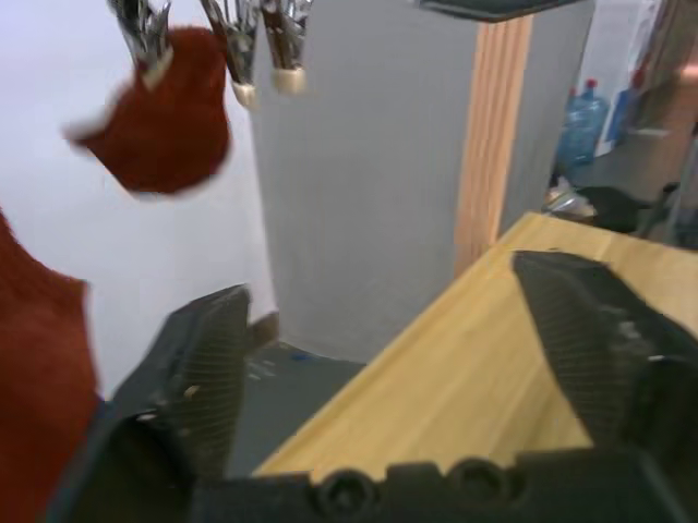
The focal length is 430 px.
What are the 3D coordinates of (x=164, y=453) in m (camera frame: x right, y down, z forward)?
(-0.031, 0.033, 0.071)

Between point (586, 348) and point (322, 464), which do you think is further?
point (322, 464)

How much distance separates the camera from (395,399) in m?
0.283

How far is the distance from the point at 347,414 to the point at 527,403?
4.60 inches

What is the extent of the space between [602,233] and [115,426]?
0.509 metres

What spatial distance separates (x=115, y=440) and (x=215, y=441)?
19mm

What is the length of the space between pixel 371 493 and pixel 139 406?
3.8cm

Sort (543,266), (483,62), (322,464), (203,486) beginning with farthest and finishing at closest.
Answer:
(483,62) → (322,464) → (543,266) → (203,486)

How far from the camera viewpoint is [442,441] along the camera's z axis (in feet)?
0.837

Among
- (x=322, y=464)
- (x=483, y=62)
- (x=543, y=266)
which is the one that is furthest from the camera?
(x=483, y=62)

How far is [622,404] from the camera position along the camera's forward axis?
0.072 metres

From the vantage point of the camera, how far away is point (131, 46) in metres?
0.200

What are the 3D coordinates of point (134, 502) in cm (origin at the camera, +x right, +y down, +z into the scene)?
(-3.4, 3.9, 6.7)

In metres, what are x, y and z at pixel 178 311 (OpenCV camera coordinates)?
(-0.034, 0.011, 0.086)

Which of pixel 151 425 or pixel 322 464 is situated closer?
pixel 151 425

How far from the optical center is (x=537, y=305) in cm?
9.8

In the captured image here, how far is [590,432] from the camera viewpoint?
0.263 ft

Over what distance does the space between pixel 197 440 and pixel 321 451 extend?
0.646 feet

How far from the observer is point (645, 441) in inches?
2.78

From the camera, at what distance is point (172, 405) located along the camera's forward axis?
0.225 ft

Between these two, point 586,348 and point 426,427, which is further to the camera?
point 426,427

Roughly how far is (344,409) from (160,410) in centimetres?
22.5

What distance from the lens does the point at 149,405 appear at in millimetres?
67
